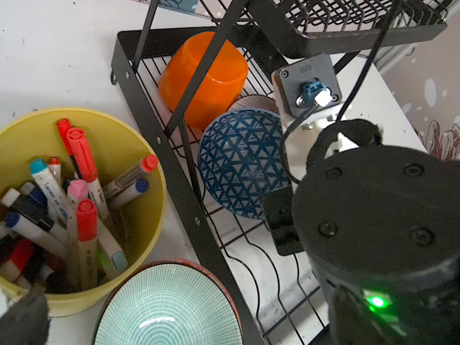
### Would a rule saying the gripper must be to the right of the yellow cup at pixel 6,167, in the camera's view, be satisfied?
yes

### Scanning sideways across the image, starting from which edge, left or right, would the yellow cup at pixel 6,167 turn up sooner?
left

